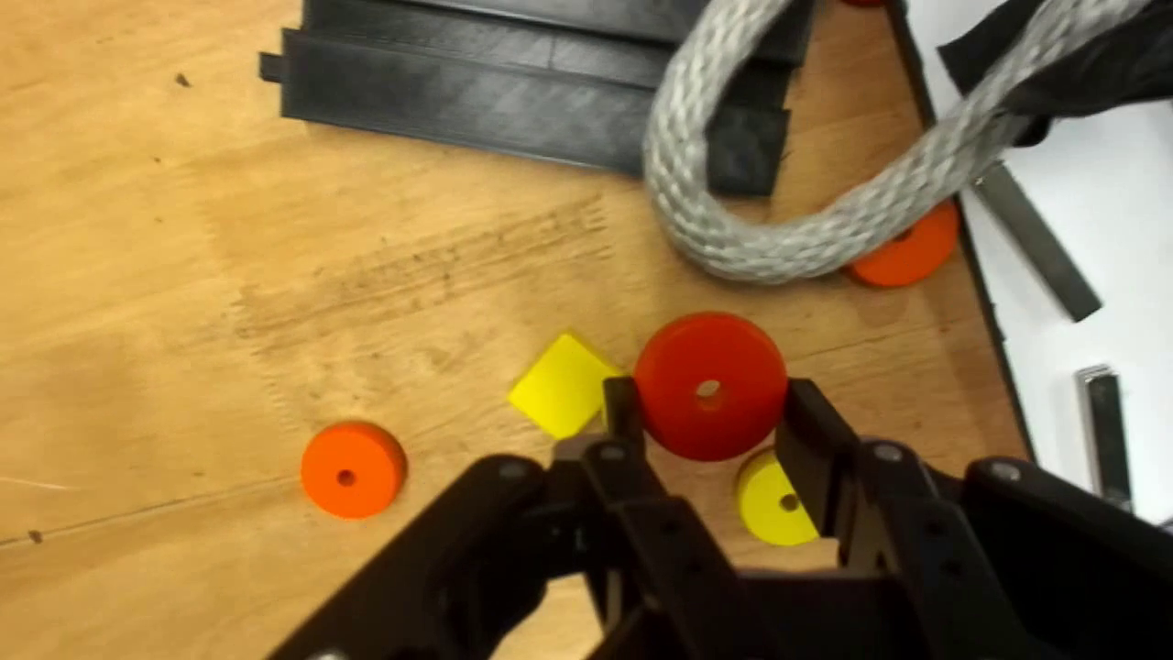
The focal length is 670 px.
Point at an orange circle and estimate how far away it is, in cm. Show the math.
Position in the image: (352, 459)
Edges: (307, 446), (398, 492)
Apparent span = √((398 - 307)² + (492 - 446)²) = 102 px
Physical span ≈ 3.6 cm
Distance = focal length · physical span / apparent span = 670 · 3.6 / 102 = 23.6 cm
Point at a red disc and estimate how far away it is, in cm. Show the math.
Position in the image: (710, 369)
Edges: (696, 315), (729, 458)
Apparent span = √((729 - 696)² + (458 - 315)²) = 147 px
Physical span ≈ 3.6 cm
Distance = focal length · physical span / apparent span = 670 · 3.6 / 147 = 16.4 cm
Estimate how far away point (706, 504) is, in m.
0.253
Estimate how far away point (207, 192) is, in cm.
22.4
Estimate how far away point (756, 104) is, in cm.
20.2
